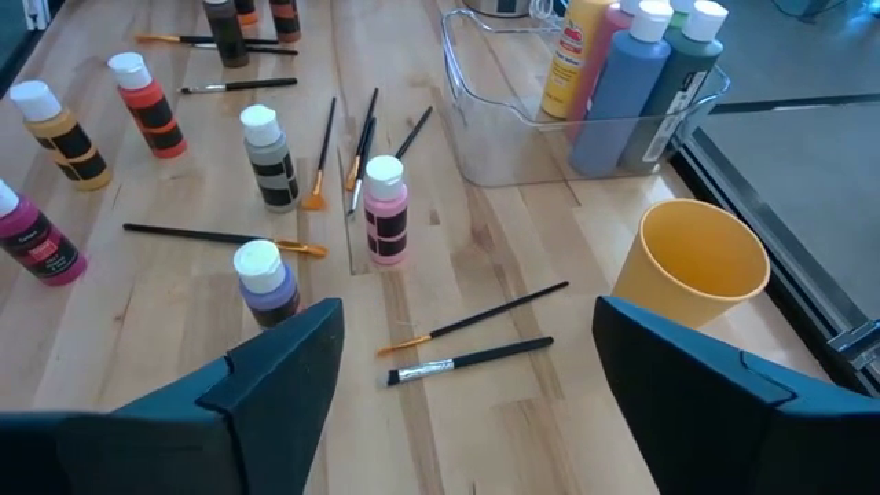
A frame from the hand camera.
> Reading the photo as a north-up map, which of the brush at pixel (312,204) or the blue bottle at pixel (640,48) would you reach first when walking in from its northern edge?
the blue bottle
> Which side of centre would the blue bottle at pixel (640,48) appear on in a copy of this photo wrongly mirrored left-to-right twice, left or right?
right
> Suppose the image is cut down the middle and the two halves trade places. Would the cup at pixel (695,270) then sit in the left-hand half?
yes
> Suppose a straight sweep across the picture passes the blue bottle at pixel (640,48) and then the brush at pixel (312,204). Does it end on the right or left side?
left
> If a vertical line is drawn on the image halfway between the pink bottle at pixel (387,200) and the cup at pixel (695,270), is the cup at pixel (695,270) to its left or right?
right
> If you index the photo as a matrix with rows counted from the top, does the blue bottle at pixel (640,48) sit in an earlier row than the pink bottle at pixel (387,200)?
yes
